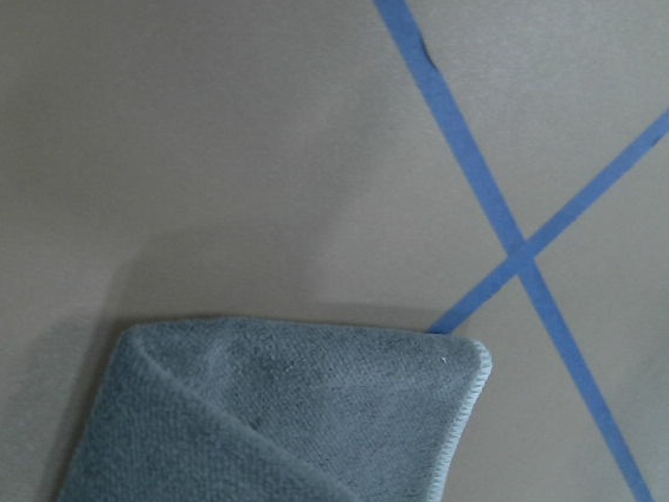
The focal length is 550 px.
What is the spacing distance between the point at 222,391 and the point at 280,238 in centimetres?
5.7

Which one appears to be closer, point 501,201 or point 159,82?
point 159,82

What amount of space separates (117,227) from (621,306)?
23.7 centimetres

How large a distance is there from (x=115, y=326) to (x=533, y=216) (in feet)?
0.563

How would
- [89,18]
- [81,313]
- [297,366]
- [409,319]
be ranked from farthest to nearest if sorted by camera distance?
[409,319] > [297,366] > [81,313] > [89,18]

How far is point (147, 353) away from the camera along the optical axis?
6.93 inches

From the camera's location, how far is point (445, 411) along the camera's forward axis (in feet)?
0.756

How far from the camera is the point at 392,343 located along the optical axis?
21.4cm

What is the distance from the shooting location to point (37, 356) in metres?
0.172

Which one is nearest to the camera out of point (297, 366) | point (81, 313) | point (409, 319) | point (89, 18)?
point (89, 18)

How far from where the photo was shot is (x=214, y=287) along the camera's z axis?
18.9cm

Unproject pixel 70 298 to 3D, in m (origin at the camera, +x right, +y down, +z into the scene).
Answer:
(-0.084, 0.015, 0.171)

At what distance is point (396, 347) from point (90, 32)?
149 millimetres

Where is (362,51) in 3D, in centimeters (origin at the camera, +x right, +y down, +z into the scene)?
(1.0, -6.7, 18.7)

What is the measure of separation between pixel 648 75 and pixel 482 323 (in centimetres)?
12.8

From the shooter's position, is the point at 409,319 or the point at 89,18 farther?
the point at 409,319

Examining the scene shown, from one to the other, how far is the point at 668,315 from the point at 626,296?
3.7 cm

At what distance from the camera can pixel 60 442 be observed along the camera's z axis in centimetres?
18.3

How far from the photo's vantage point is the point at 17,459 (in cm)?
17.9

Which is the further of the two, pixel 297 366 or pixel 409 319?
pixel 409 319

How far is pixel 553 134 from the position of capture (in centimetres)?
22.8

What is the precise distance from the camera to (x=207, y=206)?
18.0cm

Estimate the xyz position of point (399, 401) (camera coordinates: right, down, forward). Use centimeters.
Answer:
(2.6, 6.0, 21.9)
